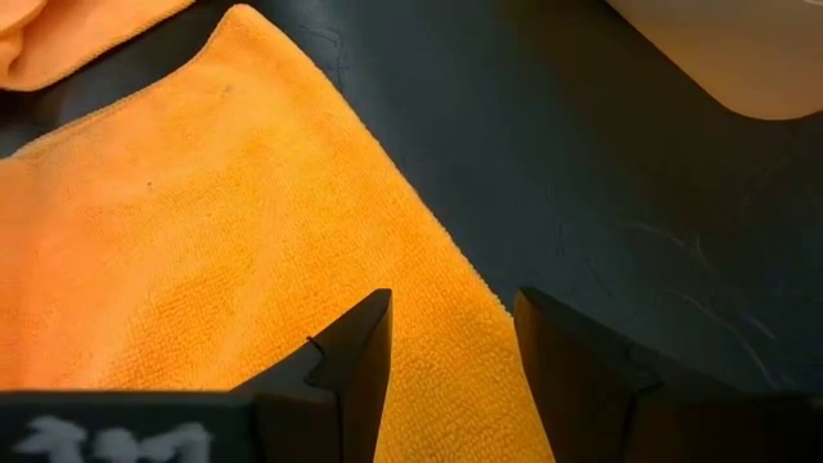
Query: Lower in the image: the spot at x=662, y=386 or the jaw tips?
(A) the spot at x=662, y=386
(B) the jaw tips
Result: (A)
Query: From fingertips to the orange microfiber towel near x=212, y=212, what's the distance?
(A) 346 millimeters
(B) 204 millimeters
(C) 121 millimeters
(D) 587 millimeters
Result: (C)
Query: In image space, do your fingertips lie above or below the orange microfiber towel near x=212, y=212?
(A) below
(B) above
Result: (A)
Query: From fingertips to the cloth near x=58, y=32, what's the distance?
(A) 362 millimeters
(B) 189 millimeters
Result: (A)
